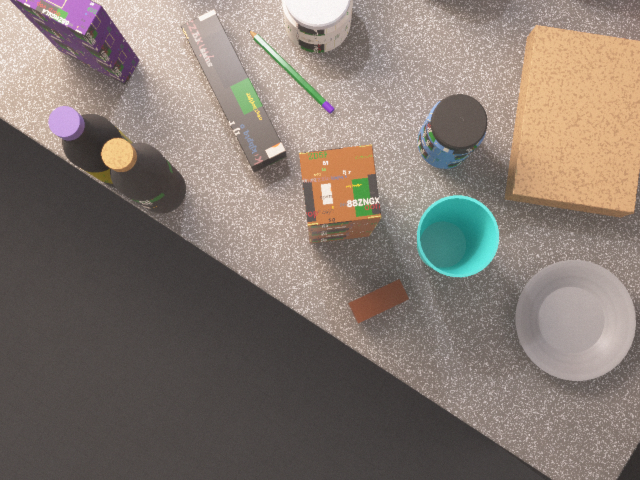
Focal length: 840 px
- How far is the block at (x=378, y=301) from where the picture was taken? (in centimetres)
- roughly 99.6 cm
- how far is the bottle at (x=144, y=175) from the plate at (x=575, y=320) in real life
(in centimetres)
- roughly 53.8 cm
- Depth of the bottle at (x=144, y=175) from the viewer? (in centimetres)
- roughly 86.2 cm
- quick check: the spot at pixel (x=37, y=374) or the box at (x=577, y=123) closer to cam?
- the box at (x=577, y=123)
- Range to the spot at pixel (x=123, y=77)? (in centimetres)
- roughly 102.3 cm
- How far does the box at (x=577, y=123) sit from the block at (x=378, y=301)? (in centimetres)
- roughly 31.6 cm
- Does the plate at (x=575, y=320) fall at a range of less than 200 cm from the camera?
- yes
